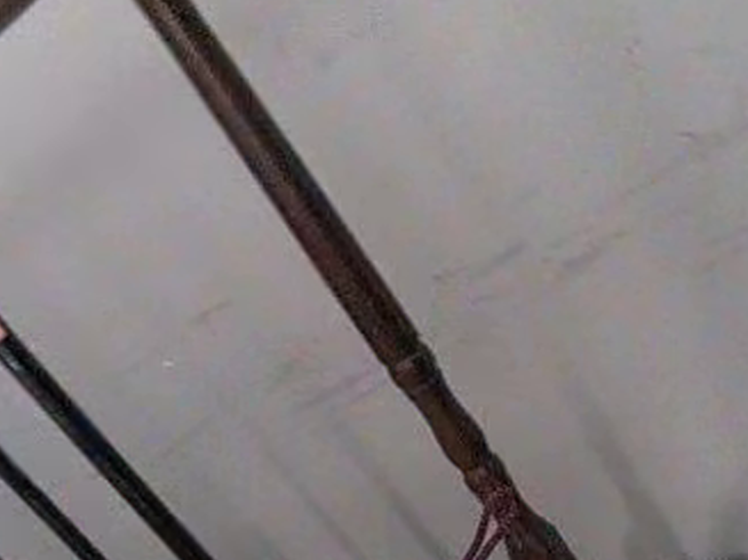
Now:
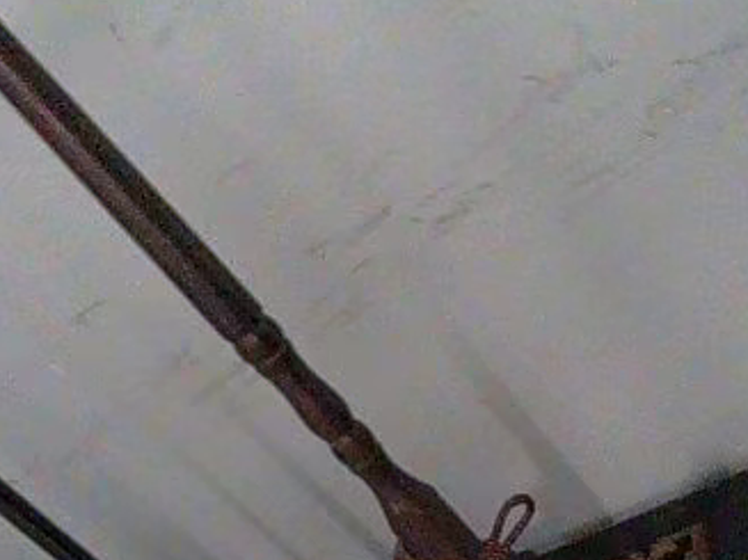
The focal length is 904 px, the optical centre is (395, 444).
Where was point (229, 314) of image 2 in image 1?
[390, 339]
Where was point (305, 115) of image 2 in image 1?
[455, 147]
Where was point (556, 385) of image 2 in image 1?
[664, 435]
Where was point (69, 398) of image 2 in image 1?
[178, 395]
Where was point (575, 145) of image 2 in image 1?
[720, 203]
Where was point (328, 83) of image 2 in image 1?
[483, 119]
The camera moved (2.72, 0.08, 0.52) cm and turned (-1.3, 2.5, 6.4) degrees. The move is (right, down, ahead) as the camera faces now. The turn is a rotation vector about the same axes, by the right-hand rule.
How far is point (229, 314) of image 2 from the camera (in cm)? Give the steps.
Match in image 1: (390, 339)
Lens distortion: small
With the camera's turn undone = (390, 339) rotated by (1.3, -2.5, -6.4) degrees = (338, 321)
Parallax in x = 338 - 229 = 109 px
Pixels from centre = 338 - 395 = -57 px
Depth = (focal length * move right - pixels from centre * move ahead) / parallax = (904 * 2.72 - (-57) * 0.52) / 109 = (2458.88 - (-29.64)) / 109 = 2488.52 / 109 = 22.8 cm
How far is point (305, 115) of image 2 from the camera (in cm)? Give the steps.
Match in image 1: (455, 147)
Lens distortion: small
With the camera's turn undone = (455, 147) rotated by (1.3, -2.5, -6.4) degrees = (381, 122)
Parallax in x = 381 - 305 = 76 px
Pixels from centre = 381 - 395 = -14 px
Depth = (focal length * move right - pixels from centre * move ahead) / parallax = (904 * 2.72 - (-14) * 0.52) / 76 = (2458.88 - (-7.28)) / 76 = 2466.16 / 76 = 32.4 cm
